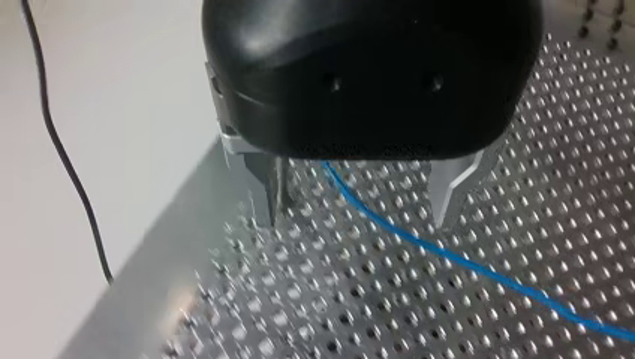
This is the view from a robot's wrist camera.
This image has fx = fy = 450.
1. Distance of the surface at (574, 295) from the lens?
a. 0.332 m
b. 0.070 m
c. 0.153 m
a.
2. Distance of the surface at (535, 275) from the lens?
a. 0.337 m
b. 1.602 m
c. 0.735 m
a.
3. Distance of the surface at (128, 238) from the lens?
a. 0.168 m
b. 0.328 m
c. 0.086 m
b.
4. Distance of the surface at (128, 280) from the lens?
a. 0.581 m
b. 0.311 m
b.
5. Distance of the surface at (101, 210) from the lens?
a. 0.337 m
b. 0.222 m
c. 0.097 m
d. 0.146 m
a.
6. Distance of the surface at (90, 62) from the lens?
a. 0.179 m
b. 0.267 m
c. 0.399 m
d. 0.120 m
c.
